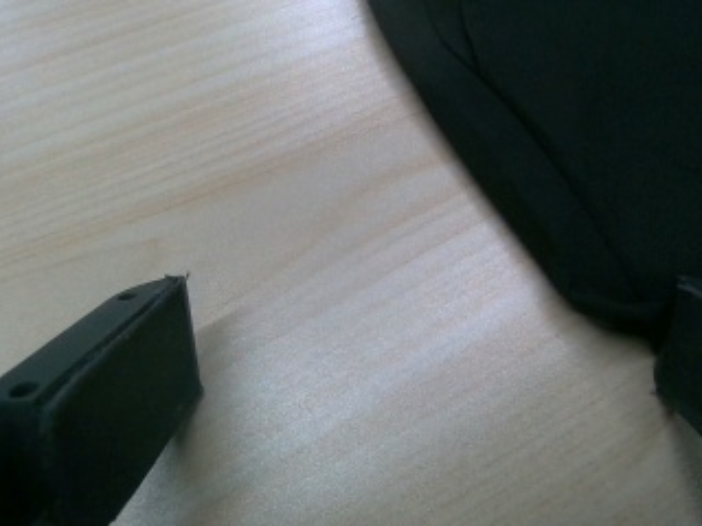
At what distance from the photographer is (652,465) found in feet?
0.338

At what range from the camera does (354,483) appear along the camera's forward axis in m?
0.104

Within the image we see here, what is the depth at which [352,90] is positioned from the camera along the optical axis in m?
0.159

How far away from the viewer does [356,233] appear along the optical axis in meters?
0.135

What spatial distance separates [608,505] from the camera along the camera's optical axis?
99 millimetres

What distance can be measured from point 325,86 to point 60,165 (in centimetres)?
8.6

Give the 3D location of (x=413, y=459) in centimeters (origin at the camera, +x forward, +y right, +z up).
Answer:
(10.6, 1.4, -4.4)

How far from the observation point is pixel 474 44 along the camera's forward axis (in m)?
0.135

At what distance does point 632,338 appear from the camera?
0.316 feet

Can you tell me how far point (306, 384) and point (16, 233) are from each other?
0.095 metres

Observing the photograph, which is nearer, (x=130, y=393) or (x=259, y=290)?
(x=130, y=393)

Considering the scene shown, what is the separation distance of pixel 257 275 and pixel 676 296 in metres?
0.097

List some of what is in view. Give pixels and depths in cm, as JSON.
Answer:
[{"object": "dark hem", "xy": [573, 272], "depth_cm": 9.8}]

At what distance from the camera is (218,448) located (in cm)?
11.0

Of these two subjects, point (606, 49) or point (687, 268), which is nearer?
point (687, 268)

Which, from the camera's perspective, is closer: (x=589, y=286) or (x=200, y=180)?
(x=589, y=286)

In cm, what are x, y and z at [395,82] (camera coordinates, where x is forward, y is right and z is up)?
(15.8, 1.5, 6.1)

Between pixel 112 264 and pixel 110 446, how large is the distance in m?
0.077
